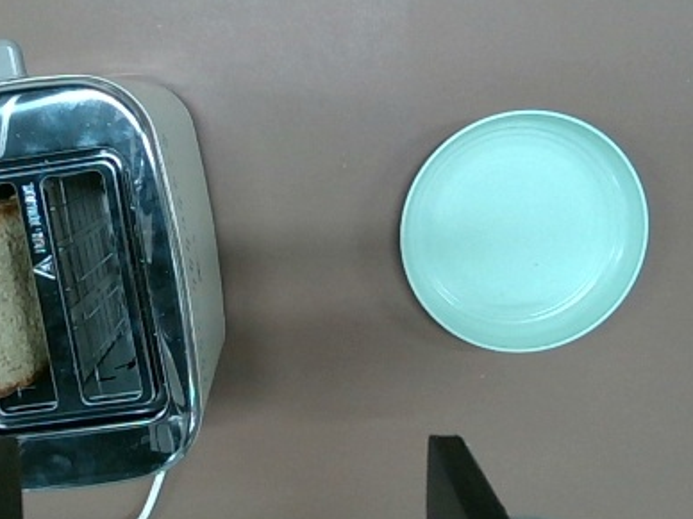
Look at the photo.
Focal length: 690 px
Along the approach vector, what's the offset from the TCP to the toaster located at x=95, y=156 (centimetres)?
23.2 centimetres
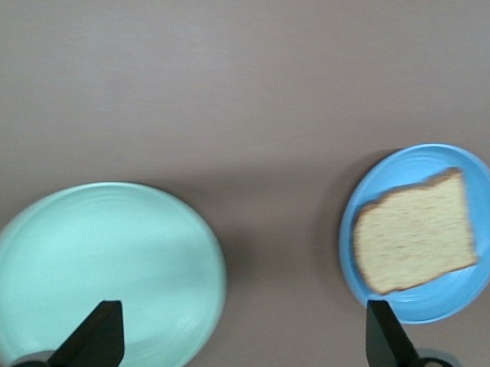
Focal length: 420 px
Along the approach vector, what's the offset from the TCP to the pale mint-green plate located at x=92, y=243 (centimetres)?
21.0 centimetres
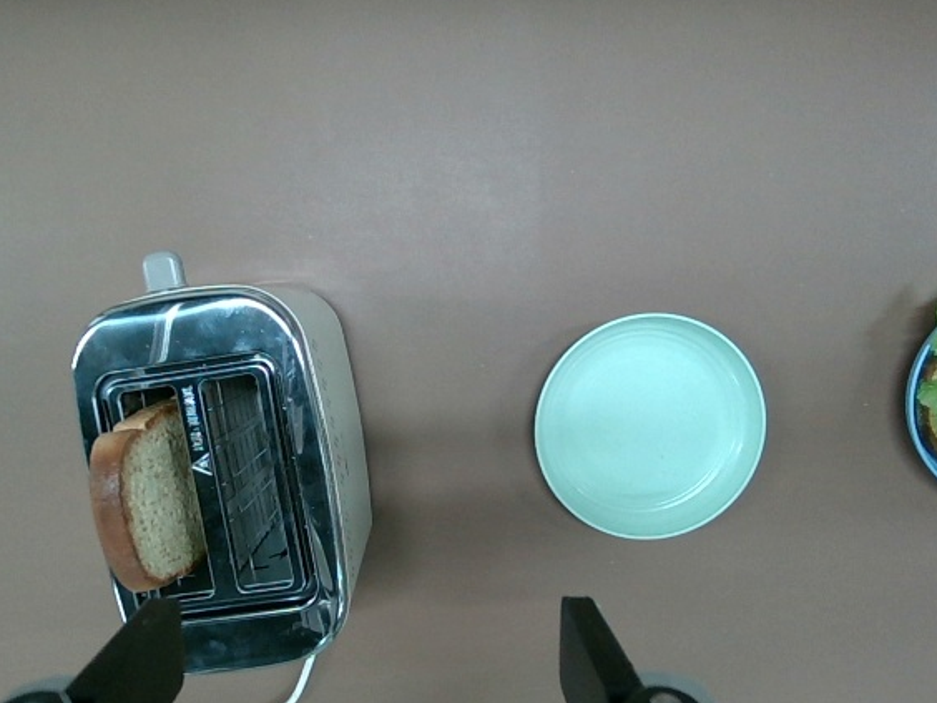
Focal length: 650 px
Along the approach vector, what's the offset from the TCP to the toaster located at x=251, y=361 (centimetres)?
23.4 centimetres
